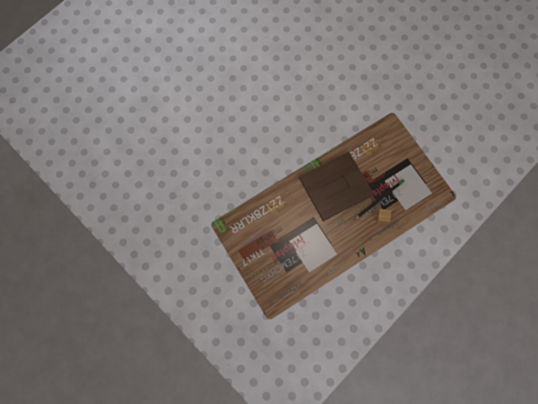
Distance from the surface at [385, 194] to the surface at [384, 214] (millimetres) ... 49
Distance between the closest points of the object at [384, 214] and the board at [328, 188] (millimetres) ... 33
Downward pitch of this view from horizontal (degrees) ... 78
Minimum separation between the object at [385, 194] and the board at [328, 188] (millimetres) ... 11
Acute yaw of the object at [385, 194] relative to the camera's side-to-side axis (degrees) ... 38
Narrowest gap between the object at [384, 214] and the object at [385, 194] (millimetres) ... 12
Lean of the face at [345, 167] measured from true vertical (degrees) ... 90
